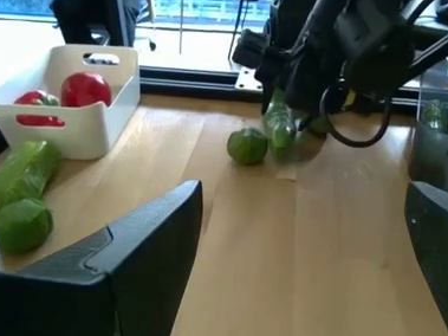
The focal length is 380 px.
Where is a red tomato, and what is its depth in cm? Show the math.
Position in the image: (86, 90)
Endpoints: (62, 89), (110, 89)
Apparent span = 110 - 62 = 48 px
Real span: about 6.4 cm
Depth = focal length * real span / apparent span = 380 * 6.4 / 48 = 50.7 cm
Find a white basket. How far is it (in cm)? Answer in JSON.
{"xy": [84, 139], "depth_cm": 46.9}
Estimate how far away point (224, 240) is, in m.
0.394
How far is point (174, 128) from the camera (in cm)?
56.3
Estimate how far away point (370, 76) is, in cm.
34.4
